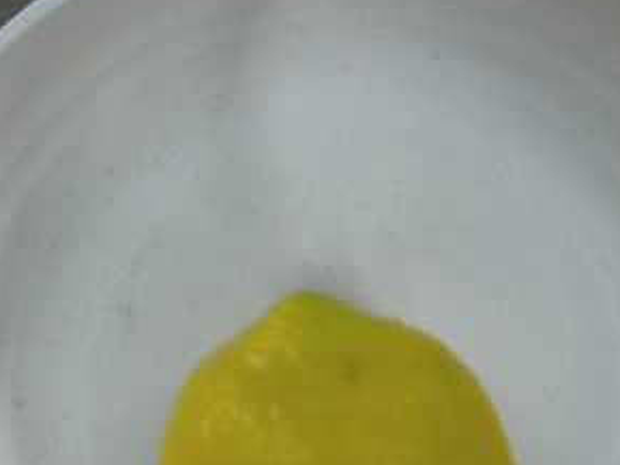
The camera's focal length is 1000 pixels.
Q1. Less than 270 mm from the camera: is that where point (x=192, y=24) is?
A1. yes

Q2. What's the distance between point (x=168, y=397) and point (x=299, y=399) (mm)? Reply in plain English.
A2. distance from point (x=168, y=397) to point (x=299, y=399) is roughly 57 mm

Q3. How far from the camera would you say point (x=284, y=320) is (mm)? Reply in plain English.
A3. The distance from the camera to point (x=284, y=320) comes out to 164 mm.

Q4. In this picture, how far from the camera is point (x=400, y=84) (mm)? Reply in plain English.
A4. The range from the camera to point (x=400, y=84) is 196 mm.

